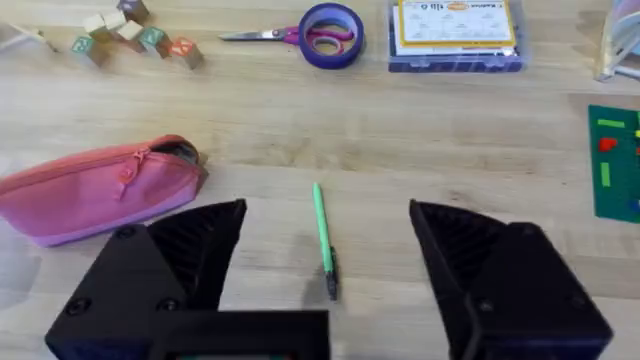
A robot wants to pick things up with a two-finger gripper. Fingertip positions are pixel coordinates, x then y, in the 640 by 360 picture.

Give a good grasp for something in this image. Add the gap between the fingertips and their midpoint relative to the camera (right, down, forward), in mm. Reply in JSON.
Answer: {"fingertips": [[166, 63], [210, 52]], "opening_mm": 69, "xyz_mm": [-209, -180, 562]}

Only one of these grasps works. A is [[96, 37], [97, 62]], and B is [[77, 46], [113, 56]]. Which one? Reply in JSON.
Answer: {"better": "B", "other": "blocked"}

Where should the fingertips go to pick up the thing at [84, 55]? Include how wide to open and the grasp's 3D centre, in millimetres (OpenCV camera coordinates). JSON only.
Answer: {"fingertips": [[71, 62], [115, 49]], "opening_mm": 69, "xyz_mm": [-362, -187, 573]}

